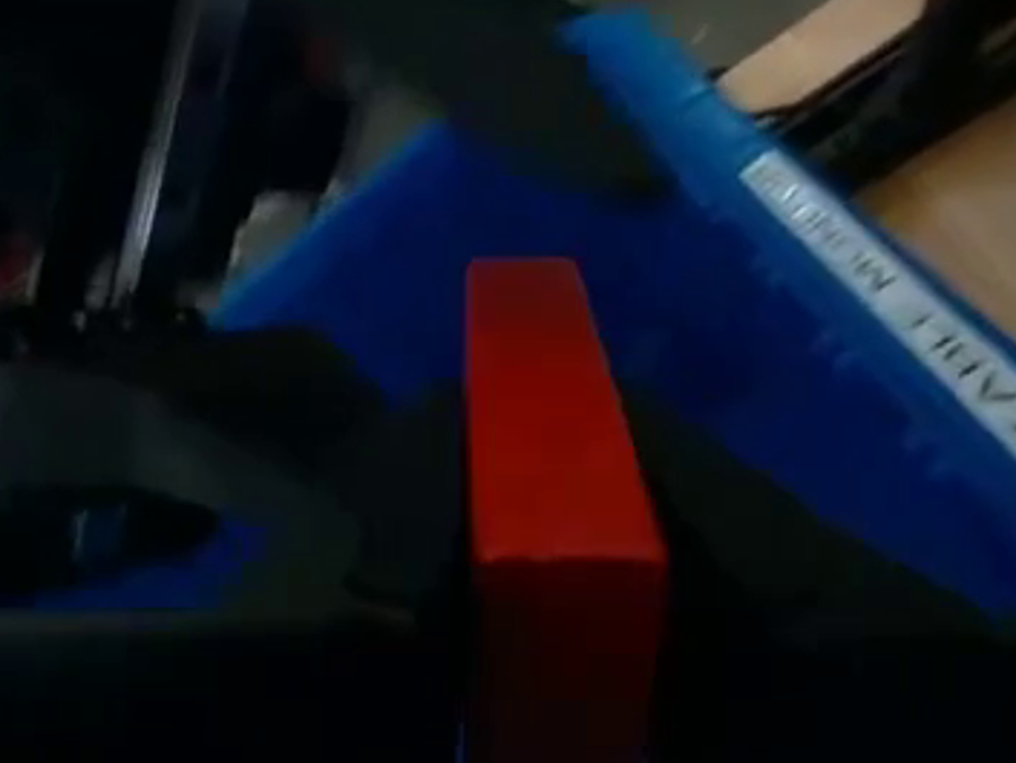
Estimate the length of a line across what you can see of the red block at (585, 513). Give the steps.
Actual span ~ 1.5 cm
Opposite edges: (468, 514), (655, 513)
Span in the image = sqrt((655 - 468)**2 + (514 - 513)**2) = 187 px
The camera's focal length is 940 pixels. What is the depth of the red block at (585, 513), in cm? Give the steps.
Depth = focal length * actual span / span in the image = 940 * 1.5 / 187 = 7.5 cm
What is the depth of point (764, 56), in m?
0.63
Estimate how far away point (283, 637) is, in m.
0.04
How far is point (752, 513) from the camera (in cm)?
7.2
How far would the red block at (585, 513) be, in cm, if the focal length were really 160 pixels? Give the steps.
Depth = focal length * actual span / span in the image = 160 * 1.5 / 187 = 1.3 cm
